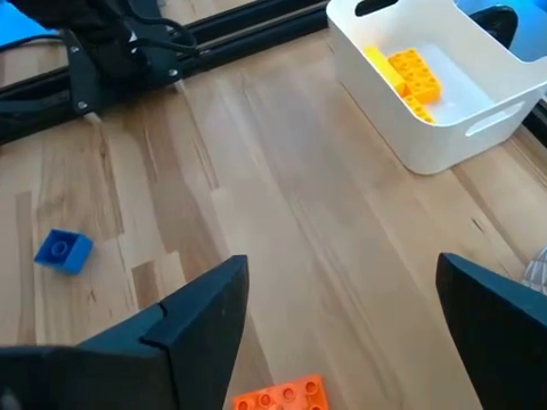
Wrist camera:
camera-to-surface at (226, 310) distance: 85 mm
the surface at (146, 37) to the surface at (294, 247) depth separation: 99 mm
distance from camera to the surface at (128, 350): 58 mm
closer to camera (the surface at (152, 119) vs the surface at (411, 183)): the surface at (411, 183)
